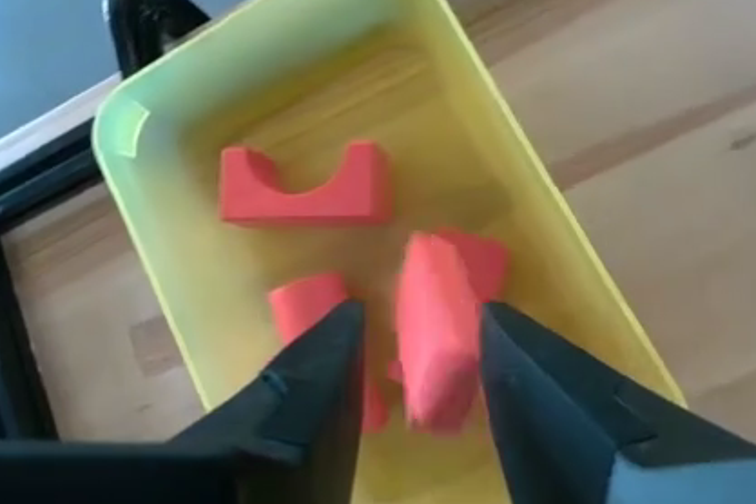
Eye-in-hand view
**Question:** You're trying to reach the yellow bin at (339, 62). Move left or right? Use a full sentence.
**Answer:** Relative to the end effector, the yellow bin at (339, 62) falls on the left.

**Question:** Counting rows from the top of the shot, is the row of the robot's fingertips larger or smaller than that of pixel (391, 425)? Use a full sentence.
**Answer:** The row number is smaller for the robot's fingertips.

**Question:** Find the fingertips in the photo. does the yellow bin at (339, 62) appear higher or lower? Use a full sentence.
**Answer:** In the photo, the yellow bin at (339, 62) appears higher than the fingertips.

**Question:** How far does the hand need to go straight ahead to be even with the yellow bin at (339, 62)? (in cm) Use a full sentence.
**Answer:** Counting only the direction the gripper points, the yellow bin at (339, 62) is ahead of the jaw tips by 16.4 cm.

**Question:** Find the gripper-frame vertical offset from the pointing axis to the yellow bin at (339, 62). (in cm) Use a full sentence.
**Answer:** The TCP, moving up or down in gripper coordinates to center on the yellow bin at (339, 62), needs to go 3.6 cm up.

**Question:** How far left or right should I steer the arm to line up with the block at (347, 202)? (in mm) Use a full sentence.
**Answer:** The left/right gap between the gripper fingers and the block at (347, 202) measures 22 mm left.

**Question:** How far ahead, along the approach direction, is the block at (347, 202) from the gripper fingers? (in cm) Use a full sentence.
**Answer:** The forward distance from the fingertips along the gripper's axis to the block at (347, 202) is 11.3 cm.

